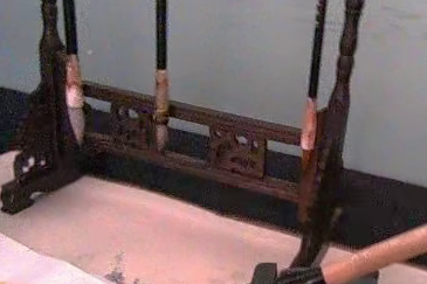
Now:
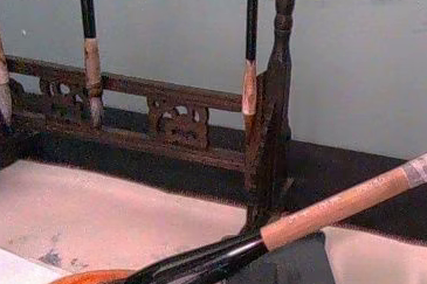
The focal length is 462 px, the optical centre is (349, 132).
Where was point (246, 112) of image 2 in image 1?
[304, 147]
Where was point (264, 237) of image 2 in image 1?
[325, 276]
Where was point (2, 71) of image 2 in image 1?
[78, 96]
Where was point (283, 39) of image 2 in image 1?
[344, 78]
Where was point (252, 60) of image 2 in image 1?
[313, 97]
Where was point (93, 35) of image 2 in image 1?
[164, 67]
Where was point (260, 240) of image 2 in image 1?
[320, 277]
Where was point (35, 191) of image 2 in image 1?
[100, 209]
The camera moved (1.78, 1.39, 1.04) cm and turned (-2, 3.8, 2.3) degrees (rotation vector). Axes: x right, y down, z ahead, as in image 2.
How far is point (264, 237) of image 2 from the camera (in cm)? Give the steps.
In image 1: (325, 276)
Lens distortion: small
Corrected for the turn = (325, 276) rotated by (2, -3.8, -2.3) degrees = (300, 261)
Shift in x = 300 - 264 = 36 px
Pixels from centre = 300 - 349 = -49 px
Depth = (focal length × move right - pixels from centre × move ahead) / shift = (462 × 1.78 - (-49) × 1.04) / 36 = (822.36 - (-50.96)) / 36 = 873.32 / 36 = 24.3 cm
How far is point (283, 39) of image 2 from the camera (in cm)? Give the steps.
In image 1: (344, 78)
Lens distortion: small
Corrected for the turn = (344, 78) rotated by (2, -3.8, -2.3) degrees = (311, 62)
Shift in x = 311 - 283 = 28 px
Pixels from centre = 311 - 349 = -38 px
Depth = (focal length × move right - pixels from centre × move ahead) / shift = (462 × 1.78 - (-38) × 1.04) / 28 = (822.36 - (-39.52)) / 28 = 861.88 / 28 = 30.8 cm
